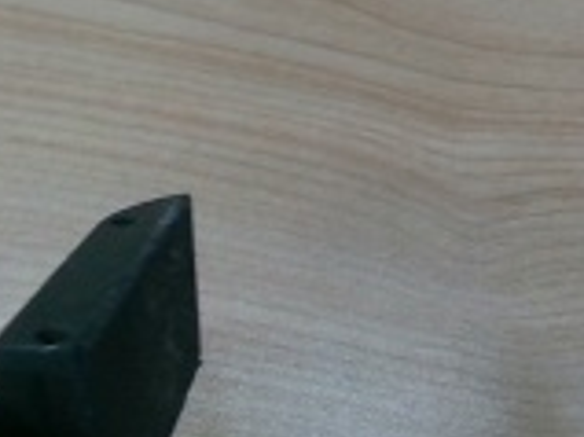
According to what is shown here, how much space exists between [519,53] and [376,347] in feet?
0.214

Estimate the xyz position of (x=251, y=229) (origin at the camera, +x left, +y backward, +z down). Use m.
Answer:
(0.007, -0.139, 0.002)

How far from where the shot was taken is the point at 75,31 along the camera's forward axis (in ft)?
0.508

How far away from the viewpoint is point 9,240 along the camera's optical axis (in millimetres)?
139

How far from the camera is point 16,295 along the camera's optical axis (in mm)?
136

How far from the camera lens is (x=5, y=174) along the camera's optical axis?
0.472ft

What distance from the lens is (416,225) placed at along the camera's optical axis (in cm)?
13.9

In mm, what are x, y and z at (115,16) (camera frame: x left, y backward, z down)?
(33, -156, -39)

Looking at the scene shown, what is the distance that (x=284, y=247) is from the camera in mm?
138

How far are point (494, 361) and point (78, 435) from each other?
7.8cm

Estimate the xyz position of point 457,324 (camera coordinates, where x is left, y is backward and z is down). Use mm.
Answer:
(-28, -132, 18)

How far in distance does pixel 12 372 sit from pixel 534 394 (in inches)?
3.41

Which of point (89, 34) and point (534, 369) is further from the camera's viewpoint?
point (89, 34)

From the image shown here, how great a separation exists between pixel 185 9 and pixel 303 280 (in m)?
0.060

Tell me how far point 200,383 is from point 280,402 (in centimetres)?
1.3

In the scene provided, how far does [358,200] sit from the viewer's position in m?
0.141

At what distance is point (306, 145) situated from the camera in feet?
0.476

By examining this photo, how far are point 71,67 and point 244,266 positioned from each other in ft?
0.167

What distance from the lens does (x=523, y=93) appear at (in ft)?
0.489
